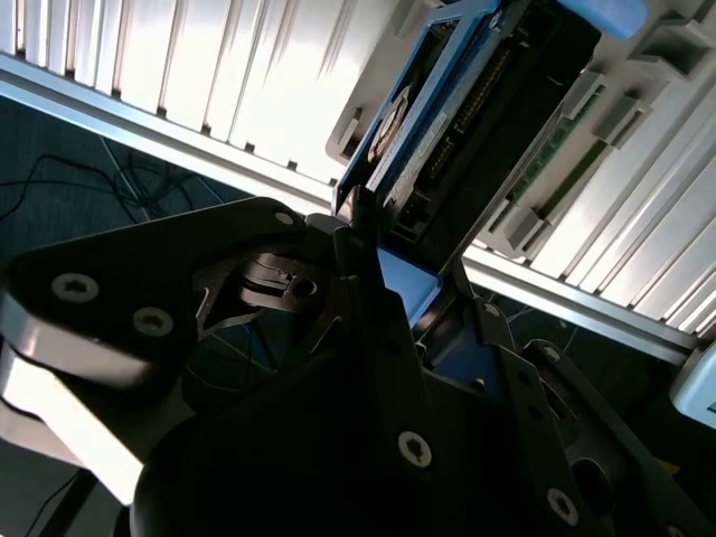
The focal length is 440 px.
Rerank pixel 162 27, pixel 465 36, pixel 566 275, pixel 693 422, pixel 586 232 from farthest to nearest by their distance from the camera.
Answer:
pixel 693 422 → pixel 566 275 → pixel 586 232 → pixel 162 27 → pixel 465 36

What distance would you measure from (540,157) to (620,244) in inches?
5.11

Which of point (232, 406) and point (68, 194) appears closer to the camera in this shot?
point (232, 406)

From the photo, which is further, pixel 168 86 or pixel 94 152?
pixel 94 152

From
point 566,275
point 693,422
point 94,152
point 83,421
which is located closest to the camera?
point 83,421

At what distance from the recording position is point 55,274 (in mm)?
68

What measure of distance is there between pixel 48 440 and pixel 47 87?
41.5 centimetres

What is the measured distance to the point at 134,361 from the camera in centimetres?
6.3

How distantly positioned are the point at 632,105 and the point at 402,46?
7.00 inches

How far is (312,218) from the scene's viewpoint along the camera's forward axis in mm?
125

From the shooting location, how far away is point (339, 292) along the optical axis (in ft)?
0.326

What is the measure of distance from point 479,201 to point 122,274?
95 millimetres

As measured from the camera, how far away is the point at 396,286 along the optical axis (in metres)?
0.131

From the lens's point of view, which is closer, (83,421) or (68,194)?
(83,421)

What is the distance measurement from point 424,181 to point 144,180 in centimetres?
141.0

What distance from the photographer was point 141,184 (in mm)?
1357

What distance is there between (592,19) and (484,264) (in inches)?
13.17

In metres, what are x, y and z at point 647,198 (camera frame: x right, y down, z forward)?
(0.255, -0.059, 0.385)

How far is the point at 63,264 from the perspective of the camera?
70 mm

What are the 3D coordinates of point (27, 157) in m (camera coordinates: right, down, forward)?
(-1.008, -0.333, 1.342)

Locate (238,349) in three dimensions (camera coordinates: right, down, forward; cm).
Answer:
(-41.7, 29.8, 157.1)

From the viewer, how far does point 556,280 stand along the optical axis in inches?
17.01

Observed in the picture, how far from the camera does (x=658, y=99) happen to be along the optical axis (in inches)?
13.59
